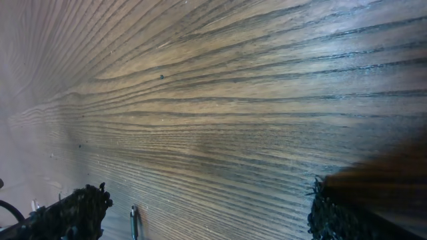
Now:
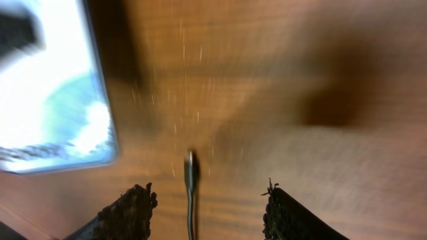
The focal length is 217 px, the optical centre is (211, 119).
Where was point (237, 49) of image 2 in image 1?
[130, 139]
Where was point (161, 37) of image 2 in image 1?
[100, 126]
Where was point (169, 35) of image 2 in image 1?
[103, 126]
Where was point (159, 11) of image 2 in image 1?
[97, 111]
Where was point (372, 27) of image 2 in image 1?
[175, 137]
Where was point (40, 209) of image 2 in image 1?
hidden
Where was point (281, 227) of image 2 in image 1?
on the gripper
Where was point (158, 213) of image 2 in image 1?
out of view
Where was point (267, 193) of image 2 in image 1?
on the gripper
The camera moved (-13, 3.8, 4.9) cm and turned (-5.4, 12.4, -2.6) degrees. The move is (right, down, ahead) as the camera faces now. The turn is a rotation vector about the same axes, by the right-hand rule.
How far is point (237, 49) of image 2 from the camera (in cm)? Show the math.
Same point in image 1: (130, 139)
Lens distortion: small
Without the rotation = (130, 139) rotated by (5.4, -12.4, 2.6) degrees = (71, 114)
Disparity in x = 71 - 237 = -166 px
Pixels from centre = 71 - 211 = -140 px
Depth = (focal length × move right - pixels from centre × move ahead) / disparity = (217 × (-13) - (-140) × 4.9) / (-166) = (-2821 - (-686)) / (-166) = -2135 / (-166) = 12.9 cm
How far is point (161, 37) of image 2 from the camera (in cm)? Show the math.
Same point in image 1: (100, 126)
Lens distortion: small
Without the rotation = (100, 126) rotated by (5.4, -12.4, 2.6) degrees = (32, 98)
Disparity in x = 32 - 161 = -129 px
Pixels from centre = 32 - 211 = -179 px
Depth = (focal length × move right - pixels from centre × move ahead) / disparity = (217 × (-13) - (-179) × 4.9) / (-129) = (-2821 - (-877.1)) / (-129) = -1943.9 / (-129) = 15.1 cm
